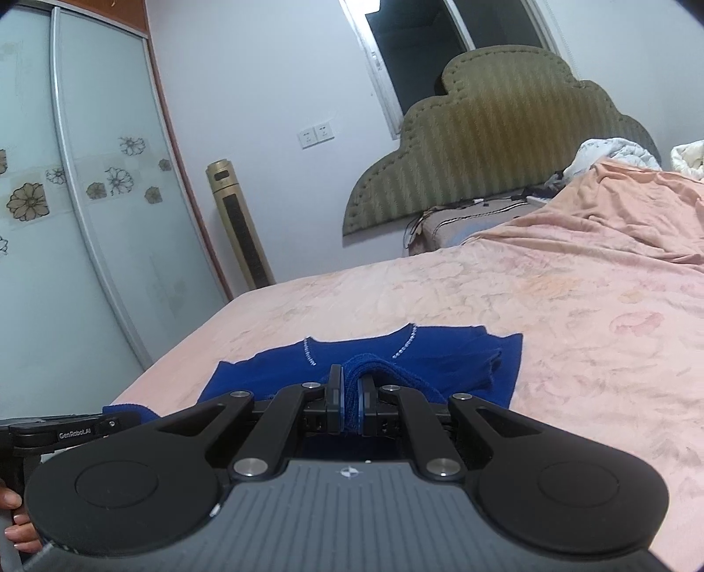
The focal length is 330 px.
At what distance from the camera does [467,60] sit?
1.243 metres

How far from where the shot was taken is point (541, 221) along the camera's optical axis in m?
0.695

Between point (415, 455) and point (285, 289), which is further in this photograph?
point (285, 289)

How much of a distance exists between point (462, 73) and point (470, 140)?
36.0 cm

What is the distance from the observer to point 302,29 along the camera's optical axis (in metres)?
1.305

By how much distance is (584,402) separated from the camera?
0.245m

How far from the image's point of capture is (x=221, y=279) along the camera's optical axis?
1.754 metres

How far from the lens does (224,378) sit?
50.4cm

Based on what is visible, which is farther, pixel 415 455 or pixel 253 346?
pixel 253 346

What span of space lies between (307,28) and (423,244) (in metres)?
1.320

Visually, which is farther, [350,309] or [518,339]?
[350,309]

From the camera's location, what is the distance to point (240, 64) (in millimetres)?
1374

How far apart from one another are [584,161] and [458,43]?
1155 mm

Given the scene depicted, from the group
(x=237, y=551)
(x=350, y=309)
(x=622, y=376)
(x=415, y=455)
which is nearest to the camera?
(x=237, y=551)

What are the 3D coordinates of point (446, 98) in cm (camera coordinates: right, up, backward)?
(46.8, 95.2, -133.9)

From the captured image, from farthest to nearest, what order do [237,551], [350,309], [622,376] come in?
1. [350,309]
2. [622,376]
3. [237,551]

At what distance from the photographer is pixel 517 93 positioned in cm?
124.1

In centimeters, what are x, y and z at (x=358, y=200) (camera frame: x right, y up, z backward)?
(4.1, 46.5, -158.3)

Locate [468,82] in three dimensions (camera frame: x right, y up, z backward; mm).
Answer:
(582, 1041, -1285)

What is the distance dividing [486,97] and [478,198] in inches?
20.74

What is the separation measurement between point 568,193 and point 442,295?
53.1 centimetres

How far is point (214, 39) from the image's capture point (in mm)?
1309

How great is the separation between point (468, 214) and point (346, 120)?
76.9 centimetres
